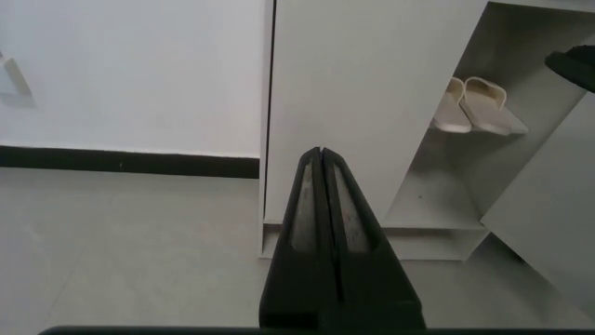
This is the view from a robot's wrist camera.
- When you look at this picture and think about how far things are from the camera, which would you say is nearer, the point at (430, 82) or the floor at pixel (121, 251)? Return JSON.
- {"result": "point at (430, 82)"}
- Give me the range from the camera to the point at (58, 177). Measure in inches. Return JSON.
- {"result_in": 33.8}
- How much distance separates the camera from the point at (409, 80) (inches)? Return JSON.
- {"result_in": 17.1}
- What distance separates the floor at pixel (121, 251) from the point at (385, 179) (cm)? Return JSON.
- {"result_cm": 62.8}
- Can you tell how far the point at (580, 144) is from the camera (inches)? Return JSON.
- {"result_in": 20.1}
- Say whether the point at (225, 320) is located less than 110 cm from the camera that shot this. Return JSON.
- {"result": true}
